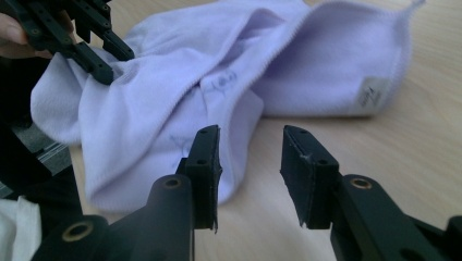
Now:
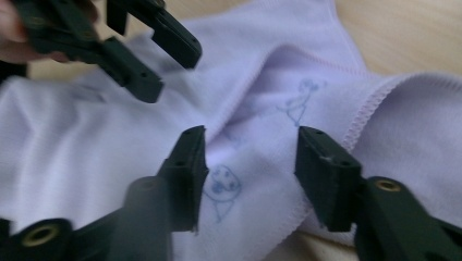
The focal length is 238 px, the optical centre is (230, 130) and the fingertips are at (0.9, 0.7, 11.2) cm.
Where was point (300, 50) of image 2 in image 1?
[273, 14]
